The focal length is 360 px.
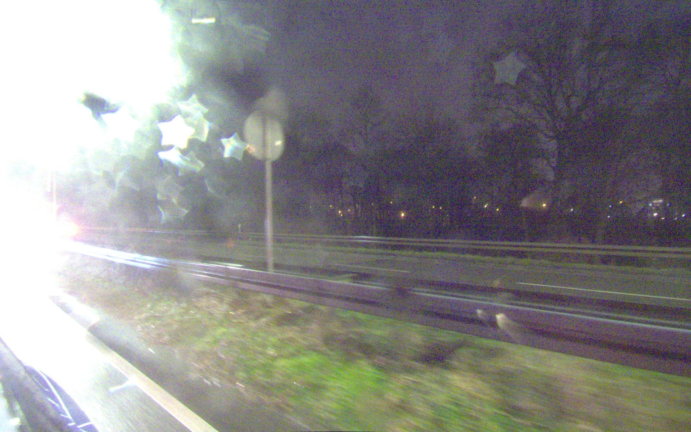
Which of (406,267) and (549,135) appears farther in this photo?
(549,135)

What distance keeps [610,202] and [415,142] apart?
17710mm

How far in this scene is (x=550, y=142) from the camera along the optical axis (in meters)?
22.7

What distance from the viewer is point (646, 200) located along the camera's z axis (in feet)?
71.6

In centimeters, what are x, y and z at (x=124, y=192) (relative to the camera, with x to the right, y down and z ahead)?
(-2863, -283, 4774)

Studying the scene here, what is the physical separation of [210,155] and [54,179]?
4472 centimetres

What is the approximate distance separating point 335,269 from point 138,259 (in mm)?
5275

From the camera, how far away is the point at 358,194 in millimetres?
44695

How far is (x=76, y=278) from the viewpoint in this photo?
9.05 meters

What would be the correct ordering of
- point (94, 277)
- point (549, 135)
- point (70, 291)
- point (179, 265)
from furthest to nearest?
point (549, 135)
point (94, 277)
point (70, 291)
point (179, 265)

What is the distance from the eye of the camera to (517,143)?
2580 centimetres

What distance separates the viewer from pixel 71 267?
11.0 meters

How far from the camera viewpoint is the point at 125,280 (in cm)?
807

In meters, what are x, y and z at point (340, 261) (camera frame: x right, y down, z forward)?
(0.00, 1.75, 14.00)

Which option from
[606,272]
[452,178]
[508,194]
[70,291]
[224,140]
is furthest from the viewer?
[224,140]

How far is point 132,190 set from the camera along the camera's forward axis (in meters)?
48.3

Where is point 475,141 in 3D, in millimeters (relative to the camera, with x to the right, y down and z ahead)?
(9820, -5207, 26136)

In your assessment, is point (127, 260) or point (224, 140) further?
point (224, 140)

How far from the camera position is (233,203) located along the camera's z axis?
3173 cm

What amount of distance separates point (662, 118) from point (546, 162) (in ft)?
26.1

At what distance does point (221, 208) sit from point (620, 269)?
29.2 metres

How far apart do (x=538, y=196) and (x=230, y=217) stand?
25338 millimetres
